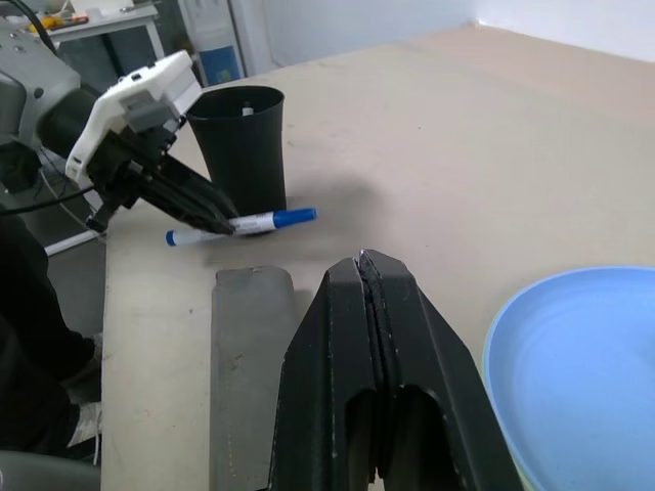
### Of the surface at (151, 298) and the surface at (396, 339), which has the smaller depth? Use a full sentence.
The surface at (151, 298) and the surface at (396, 339) differ in depth, and the closer of them is the surface at (396, 339).

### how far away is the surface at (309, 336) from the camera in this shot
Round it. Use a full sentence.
The surface at (309, 336) appears at a camera distance of 7 centimeters.

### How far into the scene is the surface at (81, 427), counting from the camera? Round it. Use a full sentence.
From where the picture was taken, the surface at (81, 427) is about 101 centimeters away.

